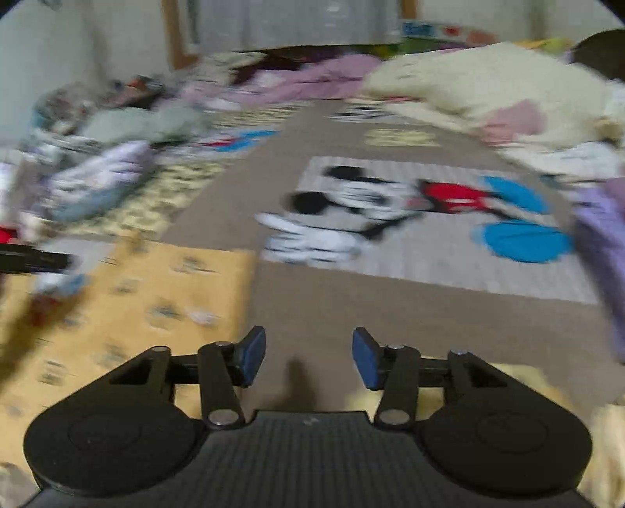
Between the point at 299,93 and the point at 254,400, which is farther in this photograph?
the point at 299,93

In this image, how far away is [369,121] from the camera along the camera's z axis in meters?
0.70

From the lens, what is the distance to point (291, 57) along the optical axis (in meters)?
1.34

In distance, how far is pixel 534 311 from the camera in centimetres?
19.4

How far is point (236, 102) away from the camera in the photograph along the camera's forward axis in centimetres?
112.0

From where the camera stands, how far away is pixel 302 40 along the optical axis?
123.3 centimetres

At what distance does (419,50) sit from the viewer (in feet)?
3.79

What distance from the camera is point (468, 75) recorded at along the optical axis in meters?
0.55

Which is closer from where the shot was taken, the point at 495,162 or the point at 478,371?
the point at 478,371

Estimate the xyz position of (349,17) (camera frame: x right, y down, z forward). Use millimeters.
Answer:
(207, -1263, 1084)

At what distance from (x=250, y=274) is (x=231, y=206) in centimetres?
15.0

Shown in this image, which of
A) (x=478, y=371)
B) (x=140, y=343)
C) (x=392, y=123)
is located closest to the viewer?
(x=478, y=371)

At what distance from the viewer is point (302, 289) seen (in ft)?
0.82

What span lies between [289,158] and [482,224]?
0.35 metres

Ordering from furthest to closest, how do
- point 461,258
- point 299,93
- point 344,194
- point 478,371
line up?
point 299,93, point 344,194, point 461,258, point 478,371

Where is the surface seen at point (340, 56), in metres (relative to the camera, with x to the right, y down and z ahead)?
(0.169, -1.136, 1.291)

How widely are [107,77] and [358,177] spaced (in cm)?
248.1

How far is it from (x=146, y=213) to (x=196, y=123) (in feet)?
1.91

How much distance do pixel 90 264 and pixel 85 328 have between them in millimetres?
132

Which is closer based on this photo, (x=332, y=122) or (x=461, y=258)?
(x=461, y=258)

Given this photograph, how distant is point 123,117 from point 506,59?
1195 mm

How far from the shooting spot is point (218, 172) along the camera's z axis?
19.41 inches

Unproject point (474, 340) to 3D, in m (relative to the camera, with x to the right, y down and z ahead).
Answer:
(0.124, 0.057, 0.187)
